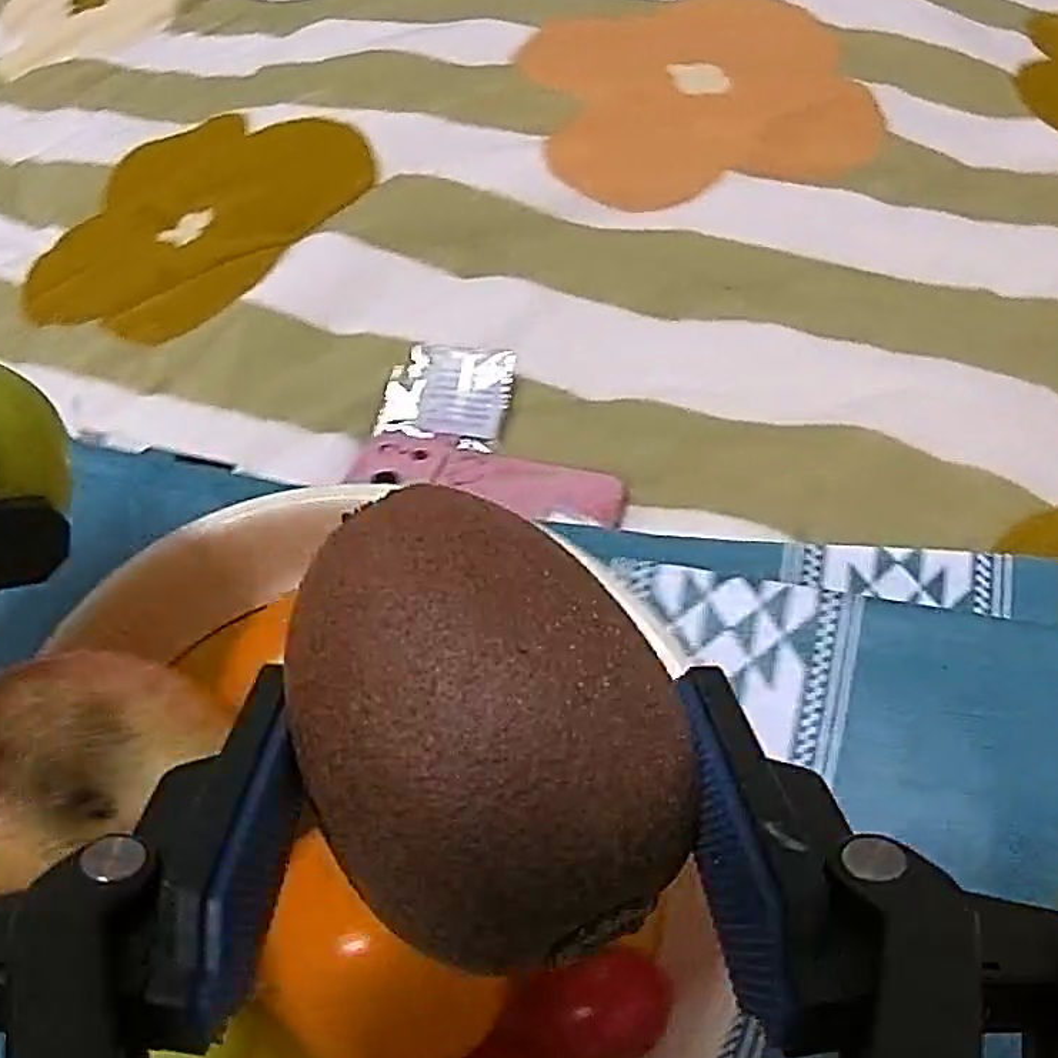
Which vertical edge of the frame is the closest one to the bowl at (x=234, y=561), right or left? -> Left.
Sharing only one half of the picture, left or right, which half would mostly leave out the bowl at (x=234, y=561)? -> Right.
